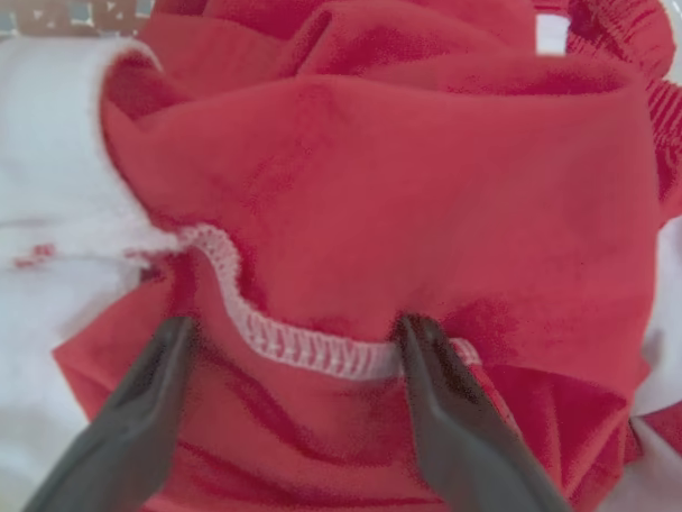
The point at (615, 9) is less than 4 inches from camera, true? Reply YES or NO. NO.
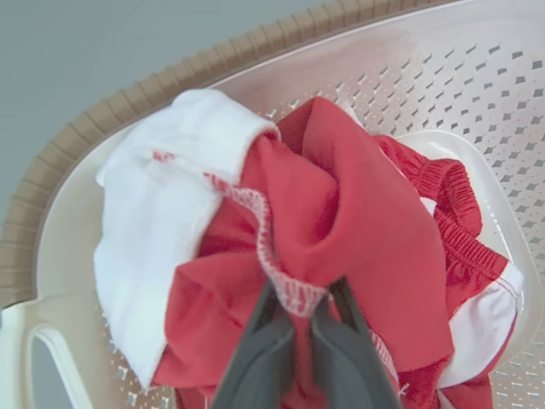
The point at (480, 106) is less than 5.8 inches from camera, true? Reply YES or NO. NO.
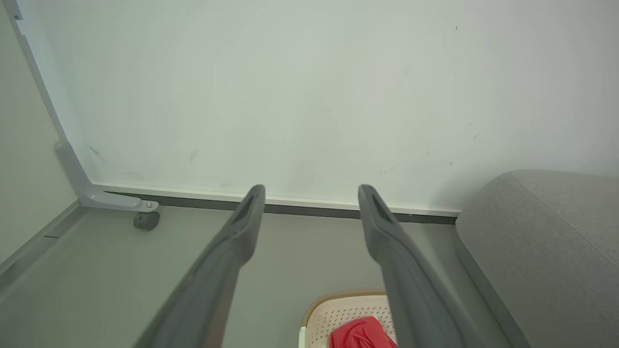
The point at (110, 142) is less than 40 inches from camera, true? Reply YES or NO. YES.
